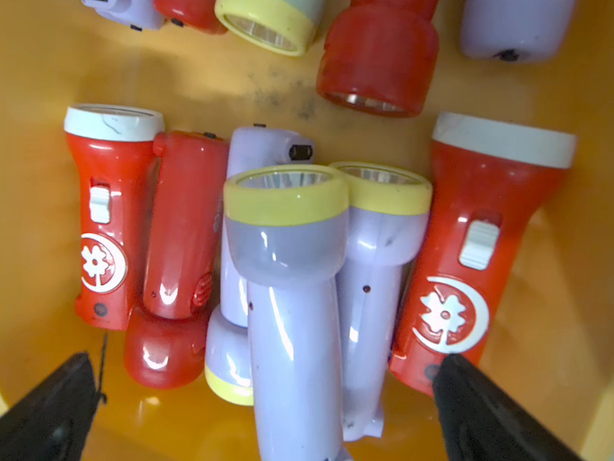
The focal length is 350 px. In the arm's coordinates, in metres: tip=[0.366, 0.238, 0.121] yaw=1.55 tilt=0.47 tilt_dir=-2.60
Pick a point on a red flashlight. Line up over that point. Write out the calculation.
Red flashlight: at (375, 71)
Where the gripper would land: (295, 315)
Gap right in the picture: about 0.027 m
Gap up in the picture: about 0.088 m
Picture right, in the arm's axes = (cos(yaw), sin(yaw)) = (cos(1.55), sin(1.55)) = (0.021, 1.000)
Picture up, in the arm's axes = (-sin(yaw), cos(yaw)) = (-1.000, 0.021)
Move = gap right * picture right + gap up * picture up = 0.027 * (0.021, 1.000) + 0.088 * (-1.000, 0.021) = (-0.087, 0.029) m
Goal = tip + move = (0.366, 0.238) + (-0.087, 0.029) = (0.279, 0.267) m
Length of the move = sqrt((-0.087)^2 + 0.029^2) = 0.092 m
Lined up before the move (within 0.02 m)? 0.092 >= 0.02, so no
